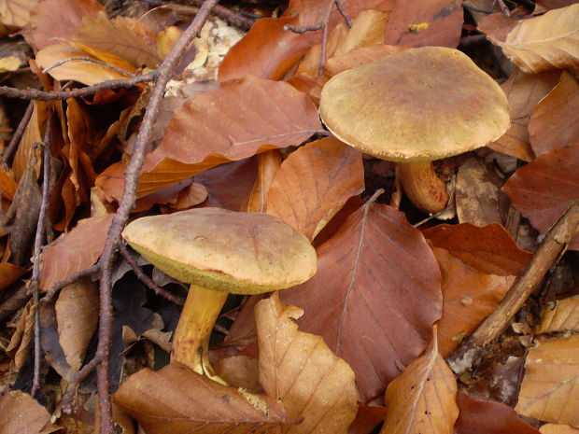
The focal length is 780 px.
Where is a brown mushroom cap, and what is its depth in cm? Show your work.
Location: (225, 249)
Edges: (122, 234), (315, 262)
Size in the image = sqrt((315 - 122)^2 + (262 - 234)^2) = 195 px
Real size ≈ 5.5 cm
Depth = focal length * real size / size in the image = 780 * 5.5 / 195 = 22.0 cm
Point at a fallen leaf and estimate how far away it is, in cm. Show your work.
Location: (373, 295)
Edges: (365, 401), (376, 203)
Size in the image = sqrt((376 - 365)^2 + (401 - 203)^2) = 198 px
Real size ≈ 6.5 cm
Depth = focal length * real size / size in the image = 780 * 6.5 / 198 = 25.6 cm
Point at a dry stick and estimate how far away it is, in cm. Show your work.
Location: (37, 260)
Edges: (34, 395), (49, 120)
Size in the image = sqrt((49 - 34)^2 + (395 - 120)^2) = 275 px
Real size ≈ 9.8 cm
Depth = focal length * real size / size in the image = 780 * 9.8 / 275 = 27.8 cm
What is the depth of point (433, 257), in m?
0.25
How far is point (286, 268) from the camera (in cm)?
21.9
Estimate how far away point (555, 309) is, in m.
0.26
